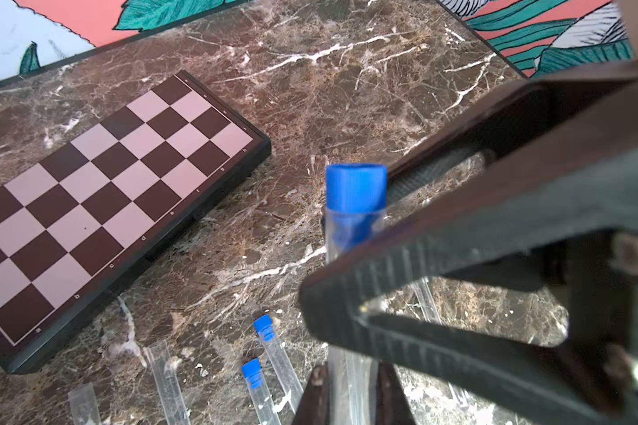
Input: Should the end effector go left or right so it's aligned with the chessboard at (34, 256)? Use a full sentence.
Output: To reach the chessboard at (34, 256), the hand has to go left.
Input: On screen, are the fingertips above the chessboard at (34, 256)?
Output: No.
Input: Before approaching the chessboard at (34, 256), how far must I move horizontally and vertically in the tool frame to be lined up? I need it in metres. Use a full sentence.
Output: In the end effector's frame, pointing the fingers straight at the chessboard at (34, 256) calls for a shift of 0.27 metres left and 0.06 metres down.
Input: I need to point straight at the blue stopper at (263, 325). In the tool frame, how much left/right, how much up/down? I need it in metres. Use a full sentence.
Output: The alignment correction needed for the blue stopper at (263, 325) in the end effector's frame is 0.08 metres left and 0.13 metres down.
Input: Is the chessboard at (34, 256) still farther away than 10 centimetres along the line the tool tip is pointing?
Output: Yes
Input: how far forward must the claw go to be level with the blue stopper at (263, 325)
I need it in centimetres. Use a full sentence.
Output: Along the tool axis, the blue stopper at (263, 325) sits beyond the tool tip by 14 centimetres.
